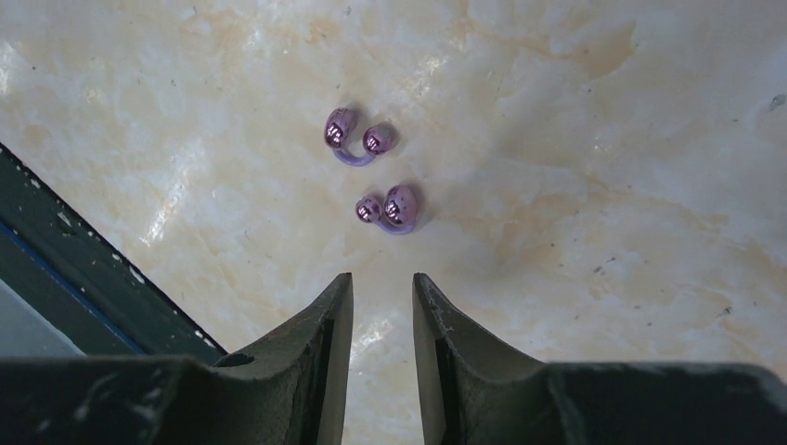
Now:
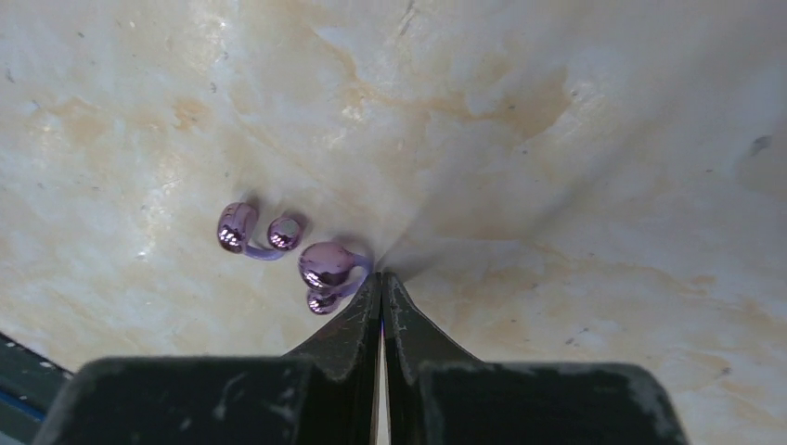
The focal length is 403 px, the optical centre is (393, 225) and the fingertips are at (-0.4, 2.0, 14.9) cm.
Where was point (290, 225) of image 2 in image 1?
[384, 133]
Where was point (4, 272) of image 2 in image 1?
[110, 160]
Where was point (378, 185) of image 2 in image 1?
[463, 107]
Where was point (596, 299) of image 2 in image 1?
[626, 230]
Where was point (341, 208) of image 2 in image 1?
[428, 124]
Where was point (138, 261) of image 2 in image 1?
[234, 159]
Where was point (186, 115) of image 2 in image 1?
[319, 31]
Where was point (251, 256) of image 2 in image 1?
[341, 159]
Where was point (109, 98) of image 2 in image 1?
[258, 11]
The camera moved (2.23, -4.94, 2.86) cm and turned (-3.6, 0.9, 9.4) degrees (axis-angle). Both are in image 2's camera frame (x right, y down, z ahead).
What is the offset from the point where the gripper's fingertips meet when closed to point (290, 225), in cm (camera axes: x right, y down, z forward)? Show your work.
In image 1: (384, 133)
Lens distortion: small
With the camera's turn undone = (384, 133) rotated by (3.6, -0.9, -9.4) degrees = (360, 109)
Shift in y = 109 - 225 = -116 px
Pixels from centre = 109 - 225 = -116 px
Depth = (focal length · move down - pixels from centre · move ahead) / shift = (403 · (-4.94) - (-116) · 2.86) / (-116) = (-1990.82 - (-331.76)) / (-116) = -1659.06 / (-116) = 14.3 cm
Right of the camera = (x - centre x) · depth / focal length = (290 - 393) · 14.3 / 403 = -3.7 cm
Down from the camera = (y - centre y) · depth / focal length = (225 - 225) · 14.3 / 403 = 0.0 cm
Offset = (right, down, depth) - fingertips = (-3.7, 0.0, 14.3) - (-0.4, 2.0, 14.9) = (-3.3, -2.0, -0.6) cm
Would the fingertips close on that exact spot? maybe
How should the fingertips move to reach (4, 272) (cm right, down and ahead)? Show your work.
In image 1: (110, 160)
Lens distortion: small
With the camera's turn undone = (110, 160) rotated by (3.6, -0.9, -9.4) degrees = (89, 182)
Shift in y = 182 - 272 = -90 px
Pixels from centre = 182 - 225 = -43 px
Depth = (focal length · move down - pixels from centre · move ahead) / shift = (403 · (-4.94) - (-43) · 2.86) / (-90) = (-1990.82 - (-122.98)) / (-90) = -1867.84 / (-90) = 20.8 cm
Right of the camera ≈ -20.4 cm
Down from the camera ≈ 2.5 cm
Offset = (right, down, depth) - fingertips = (-20.4, 2.5, 20.8) - (-0.4, 2.0, 14.9) = (-20.0, 0.5, 5.9) cm
Would the fingertips close on that exact spot? no
